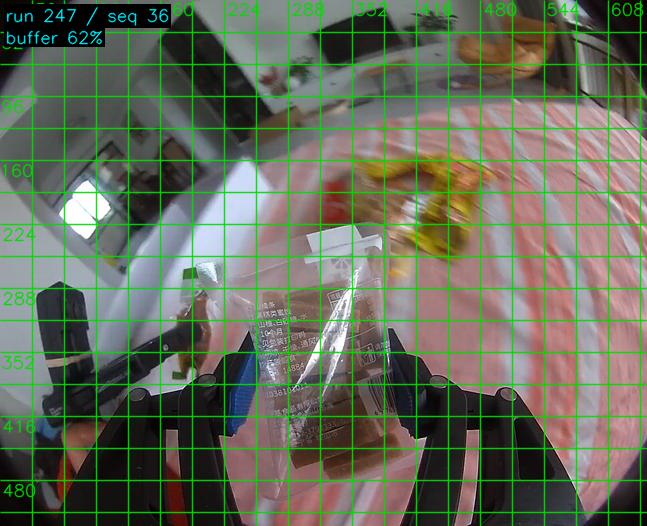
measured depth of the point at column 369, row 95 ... 2.161 meters
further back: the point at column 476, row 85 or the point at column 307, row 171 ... the point at column 476, row 85
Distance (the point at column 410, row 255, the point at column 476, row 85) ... 2.229 meters
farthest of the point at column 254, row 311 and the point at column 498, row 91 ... the point at column 498, row 91
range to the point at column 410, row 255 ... 0.260 meters
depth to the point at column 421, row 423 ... 0.063 meters
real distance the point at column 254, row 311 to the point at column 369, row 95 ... 2.829 meters
